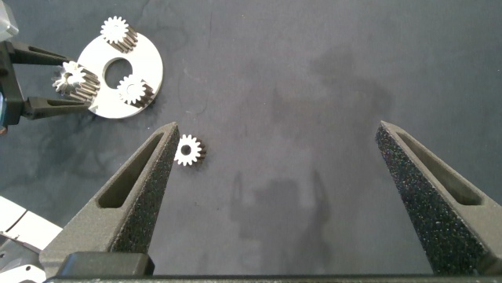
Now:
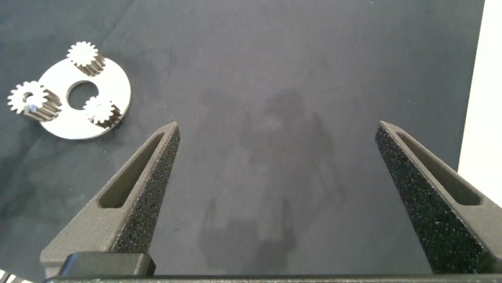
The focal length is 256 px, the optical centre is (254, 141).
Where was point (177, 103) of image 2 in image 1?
[218, 76]
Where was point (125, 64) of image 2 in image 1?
[164, 35]
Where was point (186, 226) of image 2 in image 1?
[228, 205]
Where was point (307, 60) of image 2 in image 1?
[367, 21]
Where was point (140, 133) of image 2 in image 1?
[181, 109]
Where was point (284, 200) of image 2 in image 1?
[331, 185]
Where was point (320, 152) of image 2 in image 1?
[376, 133]
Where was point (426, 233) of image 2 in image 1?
on the gripper
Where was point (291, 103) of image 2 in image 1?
[344, 75]
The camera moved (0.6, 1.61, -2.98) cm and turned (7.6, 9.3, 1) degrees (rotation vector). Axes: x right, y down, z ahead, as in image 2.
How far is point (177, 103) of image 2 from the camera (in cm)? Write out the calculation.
In image 1: (218, 76)
Lens distortion: small
With the camera's turn undone = (218, 76) rotated by (-7.6, -9.3, -1) degrees = (175, 111)
Shift in y = 111 - 103 = 8 px, too small to triangulate
Depth ≈ 40.1 cm
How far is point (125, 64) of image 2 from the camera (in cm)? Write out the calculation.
In image 1: (164, 35)
Lens distortion: small
With the camera's turn undone = (164, 35) rotated by (-7.6, -9.3, -1) degrees = (118, 69)
Shift in x = 118 - 125 = -7 px, too small to triangulate
Depth ≈ 41.2 cm
